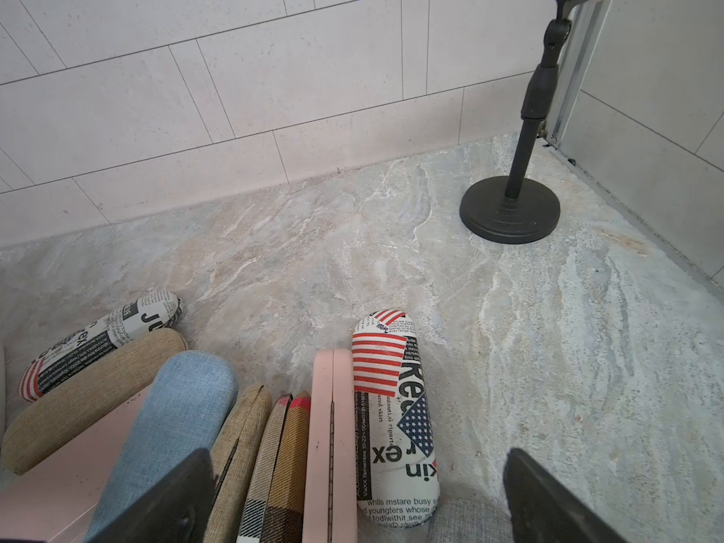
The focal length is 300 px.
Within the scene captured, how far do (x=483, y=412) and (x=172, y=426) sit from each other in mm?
241

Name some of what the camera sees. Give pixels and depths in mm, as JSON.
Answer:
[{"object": "flag case", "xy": [384, 399], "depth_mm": 233}]

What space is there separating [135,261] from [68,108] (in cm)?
21.0

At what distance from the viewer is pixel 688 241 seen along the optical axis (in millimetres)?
372

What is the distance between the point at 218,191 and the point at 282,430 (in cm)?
44.9

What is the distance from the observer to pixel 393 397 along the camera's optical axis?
0.232m

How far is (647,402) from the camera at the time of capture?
243mm

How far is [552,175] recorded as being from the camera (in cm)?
43.9

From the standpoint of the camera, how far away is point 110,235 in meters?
0.499

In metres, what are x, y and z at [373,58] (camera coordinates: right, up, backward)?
(0.015, 0.284, -0.455)

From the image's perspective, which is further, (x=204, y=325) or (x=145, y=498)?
(x=204, y=325)

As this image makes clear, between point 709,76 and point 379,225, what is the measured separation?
36.7cm

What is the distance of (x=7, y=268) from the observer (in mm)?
482

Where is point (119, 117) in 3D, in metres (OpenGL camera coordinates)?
(-0.351, 0.207, -0.443)

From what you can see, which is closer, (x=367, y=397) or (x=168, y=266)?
(x=367, y=397)

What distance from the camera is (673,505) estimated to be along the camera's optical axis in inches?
7.92

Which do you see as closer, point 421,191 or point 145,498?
point 145,498

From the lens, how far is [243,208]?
1.622 feet
